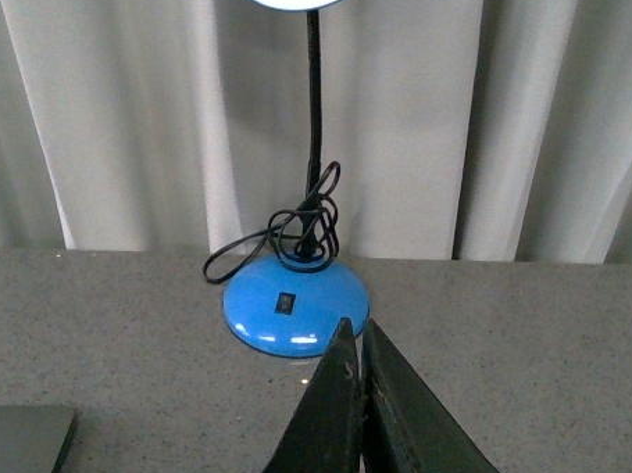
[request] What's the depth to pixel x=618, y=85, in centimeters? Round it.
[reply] roughly 51 centimeters
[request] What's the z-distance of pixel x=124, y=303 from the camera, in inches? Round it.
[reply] roughly 21 inches
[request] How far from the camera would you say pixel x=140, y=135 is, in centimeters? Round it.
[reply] roughly 55 centimeters
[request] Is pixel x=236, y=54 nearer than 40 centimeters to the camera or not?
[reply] no
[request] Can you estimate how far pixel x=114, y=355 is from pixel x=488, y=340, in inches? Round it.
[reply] roughly 13 inches
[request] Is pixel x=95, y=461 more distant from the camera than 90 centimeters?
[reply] no
